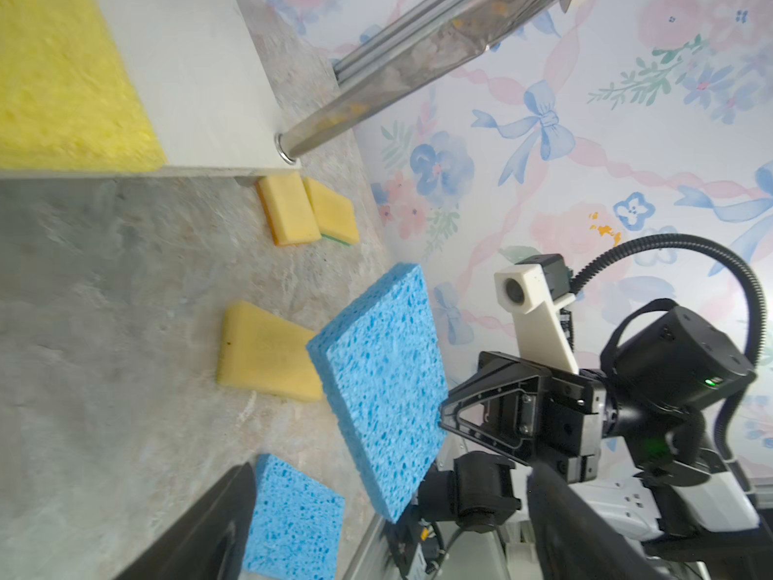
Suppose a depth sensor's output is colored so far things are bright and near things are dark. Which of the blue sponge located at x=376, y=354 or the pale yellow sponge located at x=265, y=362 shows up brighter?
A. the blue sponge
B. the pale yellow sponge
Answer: B.
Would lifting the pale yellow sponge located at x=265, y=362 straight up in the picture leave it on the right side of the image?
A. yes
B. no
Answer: B.
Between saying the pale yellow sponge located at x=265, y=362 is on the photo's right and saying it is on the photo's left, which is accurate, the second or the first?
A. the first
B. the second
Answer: B.
